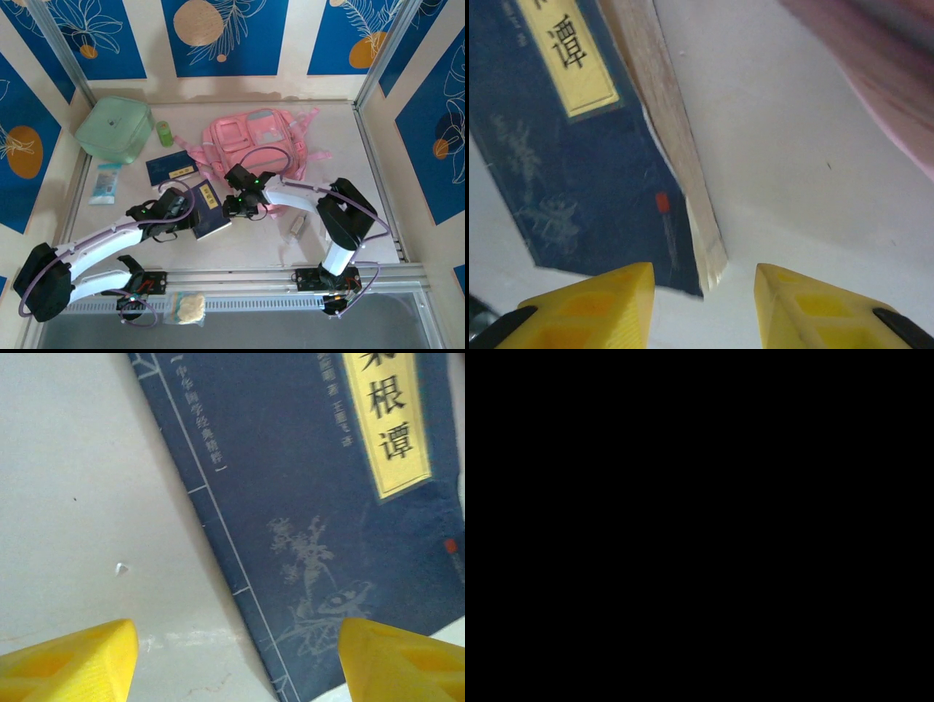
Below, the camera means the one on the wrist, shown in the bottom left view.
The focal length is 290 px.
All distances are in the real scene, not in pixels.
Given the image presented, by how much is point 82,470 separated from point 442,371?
17.9 cm

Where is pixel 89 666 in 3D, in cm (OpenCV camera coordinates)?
(-3.4, 3.3, 6.6)

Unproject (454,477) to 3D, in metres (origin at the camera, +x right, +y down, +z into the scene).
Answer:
(0.118, -0.026, 0.151)

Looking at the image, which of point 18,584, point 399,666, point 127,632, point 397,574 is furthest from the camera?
point 397,574

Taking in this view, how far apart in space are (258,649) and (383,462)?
110 mm

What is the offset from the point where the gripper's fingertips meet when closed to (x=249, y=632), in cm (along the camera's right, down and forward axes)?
(0.6, 1.8, 4.7)

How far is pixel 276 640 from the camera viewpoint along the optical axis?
135 mm

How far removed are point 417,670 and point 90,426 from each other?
134 millimetres

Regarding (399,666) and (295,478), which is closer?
(399,666)

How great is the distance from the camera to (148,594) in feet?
0.42

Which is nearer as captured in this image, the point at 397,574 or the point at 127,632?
the point at 127,632

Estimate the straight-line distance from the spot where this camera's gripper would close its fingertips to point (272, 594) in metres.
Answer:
0.04

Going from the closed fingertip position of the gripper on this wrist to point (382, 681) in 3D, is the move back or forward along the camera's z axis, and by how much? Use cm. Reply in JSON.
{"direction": "back", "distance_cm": 2.5}

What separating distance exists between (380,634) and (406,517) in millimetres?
91

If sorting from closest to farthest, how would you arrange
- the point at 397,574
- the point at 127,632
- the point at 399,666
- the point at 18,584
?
the point at 399,666 → the point at 127,632 → the point at 18,584 → the point at 397,574

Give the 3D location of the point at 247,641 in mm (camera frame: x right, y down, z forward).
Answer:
(7, 57, 140)

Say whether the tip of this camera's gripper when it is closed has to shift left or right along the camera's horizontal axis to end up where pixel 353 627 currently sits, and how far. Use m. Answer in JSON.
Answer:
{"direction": "right", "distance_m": 0.034}

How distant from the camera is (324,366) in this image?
0.13 metres

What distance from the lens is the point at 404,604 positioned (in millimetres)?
150

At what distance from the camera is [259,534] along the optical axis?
12.8cm

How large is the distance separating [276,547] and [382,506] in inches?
2.33

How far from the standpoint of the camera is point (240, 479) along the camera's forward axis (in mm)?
123

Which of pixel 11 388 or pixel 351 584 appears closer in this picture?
pixel 11 388

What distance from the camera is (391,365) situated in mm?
134

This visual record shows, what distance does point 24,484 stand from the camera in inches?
4.38

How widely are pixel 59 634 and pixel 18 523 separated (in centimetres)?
4.8

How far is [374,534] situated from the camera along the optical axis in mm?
141
